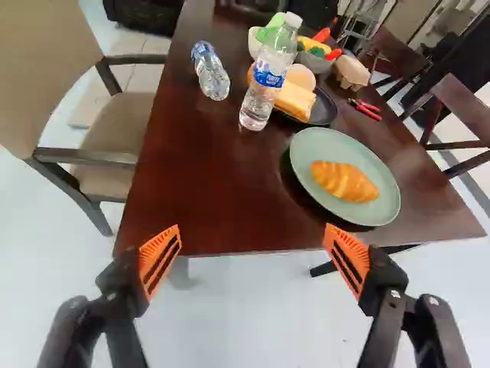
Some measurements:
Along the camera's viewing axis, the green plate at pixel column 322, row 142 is 42.7 cm out.
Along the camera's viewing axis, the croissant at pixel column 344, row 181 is 33.5 cm out.
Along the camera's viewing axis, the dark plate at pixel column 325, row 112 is 52.2 cm out.
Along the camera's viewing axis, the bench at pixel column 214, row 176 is 30.3 cm out.
